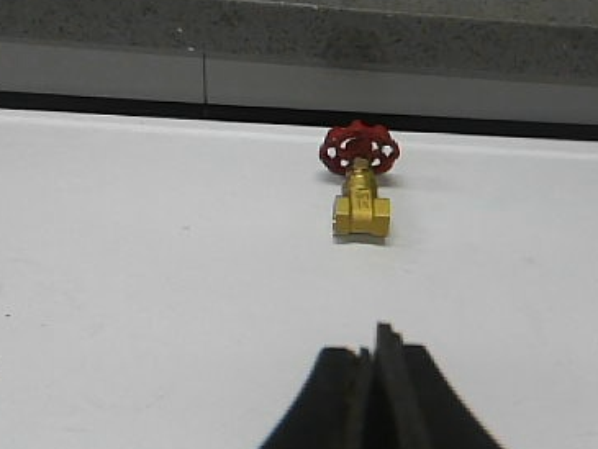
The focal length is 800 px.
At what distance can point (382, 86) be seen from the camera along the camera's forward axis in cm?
57.1

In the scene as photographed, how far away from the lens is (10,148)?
553 mm

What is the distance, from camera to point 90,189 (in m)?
0.524

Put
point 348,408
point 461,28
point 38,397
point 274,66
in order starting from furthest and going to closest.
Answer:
point 274,66, point 461,28, point 38,397, point 348,408

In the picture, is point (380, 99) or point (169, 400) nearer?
point (169, 400)

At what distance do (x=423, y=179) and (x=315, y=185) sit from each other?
0.075 m

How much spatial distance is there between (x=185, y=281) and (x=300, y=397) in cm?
36.4

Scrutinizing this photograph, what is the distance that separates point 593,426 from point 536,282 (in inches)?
4.01

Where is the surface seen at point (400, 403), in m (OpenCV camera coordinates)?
(0.013, 0.023, 0.101)

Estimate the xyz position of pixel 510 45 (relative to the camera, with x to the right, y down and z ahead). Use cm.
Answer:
(14.3, -12.2, 53.3)

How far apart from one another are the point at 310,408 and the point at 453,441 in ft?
0.069

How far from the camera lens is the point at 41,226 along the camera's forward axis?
495 mm

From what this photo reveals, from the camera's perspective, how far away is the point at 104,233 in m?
0.492

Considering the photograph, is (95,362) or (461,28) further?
(461,28)

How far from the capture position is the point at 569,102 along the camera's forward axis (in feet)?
1.877

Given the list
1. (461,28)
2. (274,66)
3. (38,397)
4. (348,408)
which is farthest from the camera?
(274,66)

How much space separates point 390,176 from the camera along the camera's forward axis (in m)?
0.548

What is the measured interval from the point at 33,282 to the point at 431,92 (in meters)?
0.295

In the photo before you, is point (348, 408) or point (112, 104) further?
point (112, 104)

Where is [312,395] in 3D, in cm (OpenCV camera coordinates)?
(0.2, 2.3, 10.7)

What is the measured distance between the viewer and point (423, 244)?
0.496 meters

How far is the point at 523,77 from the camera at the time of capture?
558mm

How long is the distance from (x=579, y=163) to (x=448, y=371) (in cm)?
22.6
